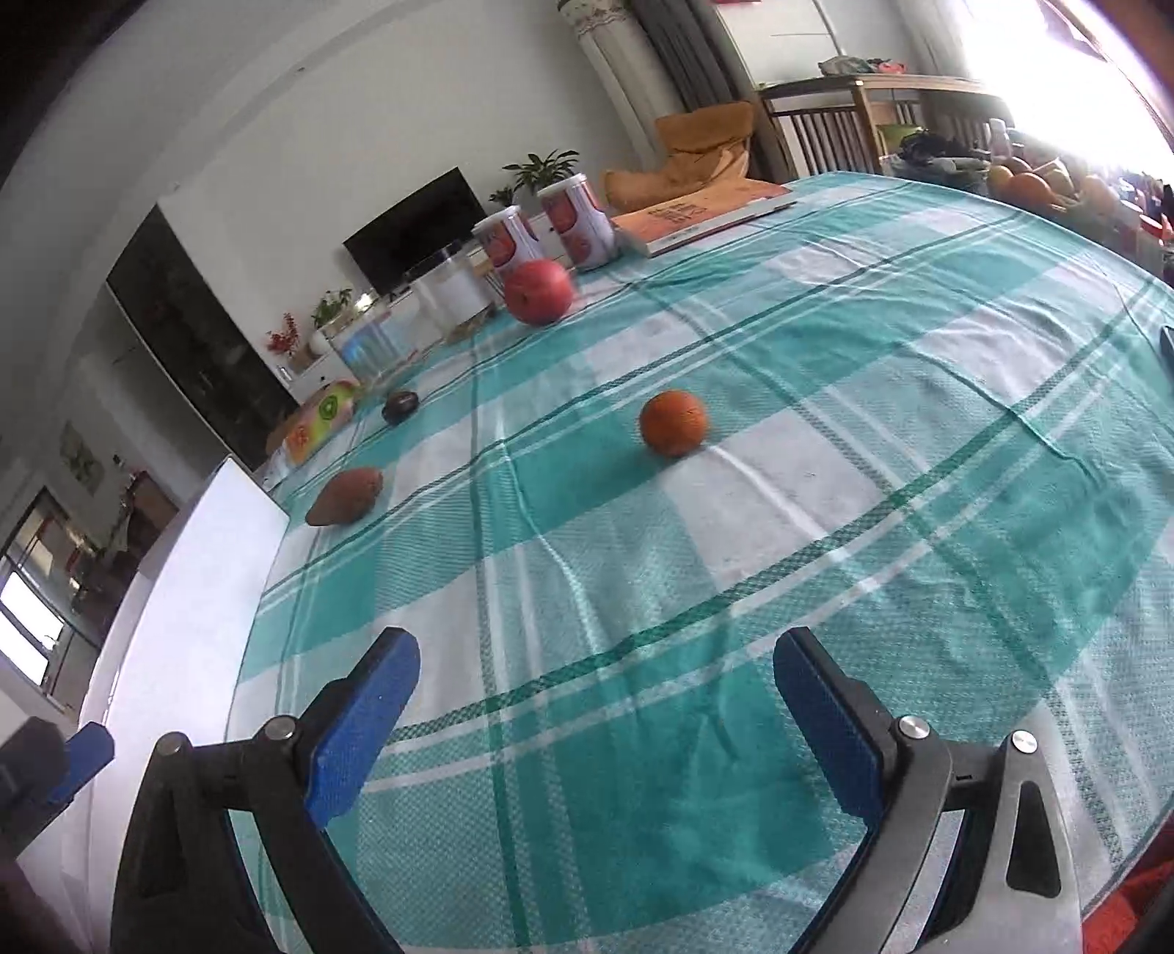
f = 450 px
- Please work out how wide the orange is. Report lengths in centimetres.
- roughly 3.3 centimeters
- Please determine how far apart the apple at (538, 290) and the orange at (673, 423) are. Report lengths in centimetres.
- roughly 26.4 centimeters
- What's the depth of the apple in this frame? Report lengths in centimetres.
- roughly 38.7 centimeters
